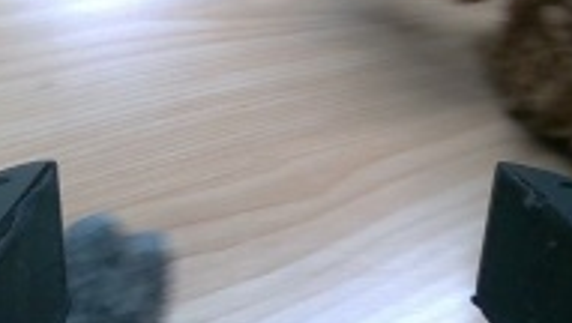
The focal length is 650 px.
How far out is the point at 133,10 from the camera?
0.29 meters

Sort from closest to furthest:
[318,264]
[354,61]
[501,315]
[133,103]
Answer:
[501,315]
[318,264]
[133,103]
[354,61]

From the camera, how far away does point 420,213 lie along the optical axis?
0.24 metres

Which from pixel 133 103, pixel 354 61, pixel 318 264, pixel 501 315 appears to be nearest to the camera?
pixel 501 315

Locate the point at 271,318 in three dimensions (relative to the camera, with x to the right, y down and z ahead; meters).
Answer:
(-0.005, 0.049, 0.200)

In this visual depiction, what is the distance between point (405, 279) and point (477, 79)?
0.12 metres

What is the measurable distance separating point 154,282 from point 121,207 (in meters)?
0.04

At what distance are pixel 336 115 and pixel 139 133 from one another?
8.0cm

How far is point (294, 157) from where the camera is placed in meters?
0.25

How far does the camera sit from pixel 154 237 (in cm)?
21.0

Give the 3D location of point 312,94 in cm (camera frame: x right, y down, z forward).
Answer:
(1.0, -2.7, 27.3)

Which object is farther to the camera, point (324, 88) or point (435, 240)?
point (324, 88)

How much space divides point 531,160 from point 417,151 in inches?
1.84

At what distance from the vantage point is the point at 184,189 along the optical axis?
22.8 cm

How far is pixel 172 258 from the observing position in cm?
20.8

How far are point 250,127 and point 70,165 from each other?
70mm

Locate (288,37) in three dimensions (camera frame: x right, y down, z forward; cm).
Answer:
(0.1, -5.5, 29.7)

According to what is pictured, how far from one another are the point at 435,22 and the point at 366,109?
0.08 metres

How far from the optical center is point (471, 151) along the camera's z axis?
265 mm

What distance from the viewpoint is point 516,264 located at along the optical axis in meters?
0.10

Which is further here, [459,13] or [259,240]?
[459,13]

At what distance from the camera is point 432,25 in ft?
1.05
